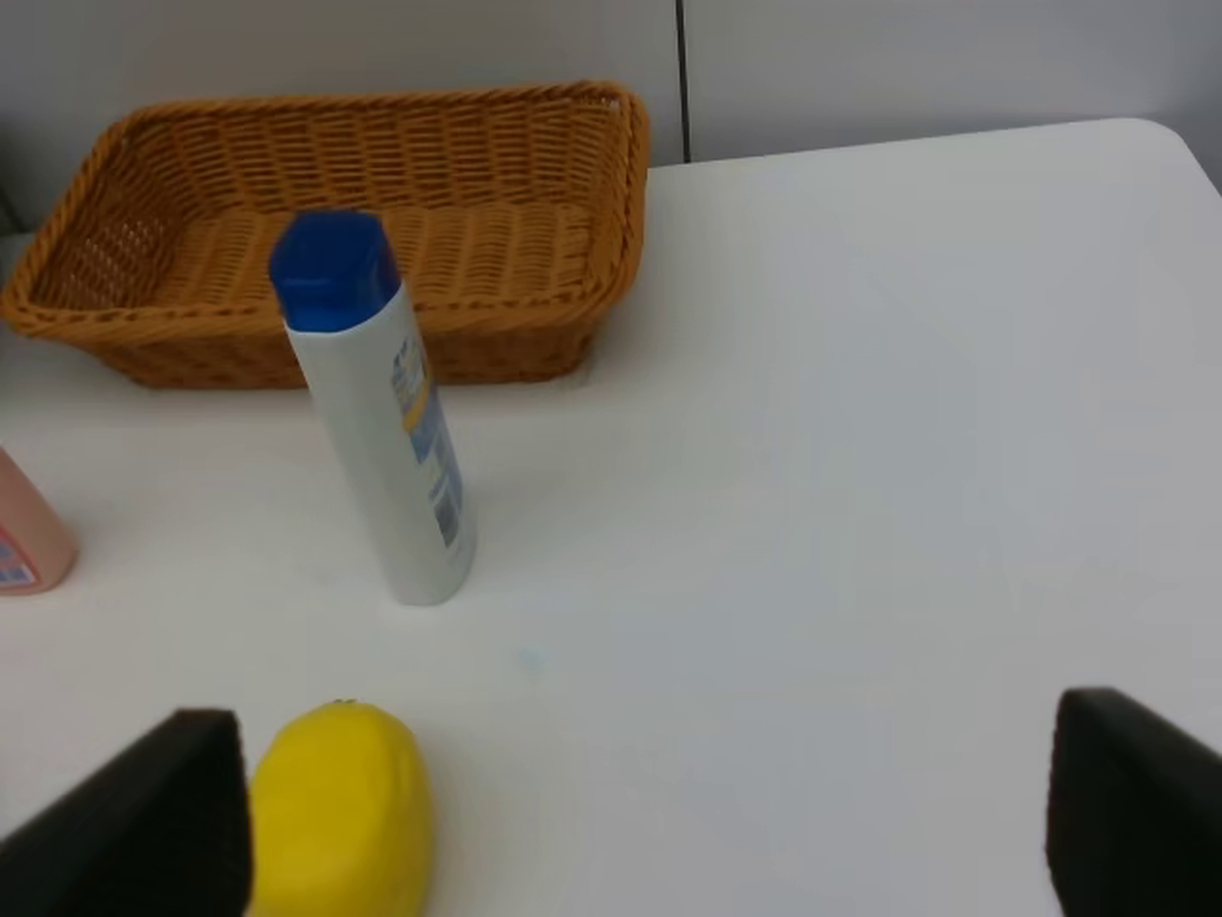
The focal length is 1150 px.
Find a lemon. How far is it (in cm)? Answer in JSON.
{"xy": [338, 810], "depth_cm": 35.7}
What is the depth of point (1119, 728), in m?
0.105
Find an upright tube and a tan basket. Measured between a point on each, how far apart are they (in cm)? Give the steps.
Upright tube: pixel (380, 430), depth: about 39.6 cm
Tan basket: pixel (533, 323), depth: about 49.6 cm
Offset across the image: about 6.8 cm
Depth offset = 49.6 - 39.6 = 10.0 cm
Distance = sqrt(offset across the image^2 + depth offset^2) = sqrt(6.8^2 + 10.0^2) = 12.1 cm
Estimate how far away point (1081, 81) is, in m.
0.653
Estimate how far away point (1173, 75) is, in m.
0.648
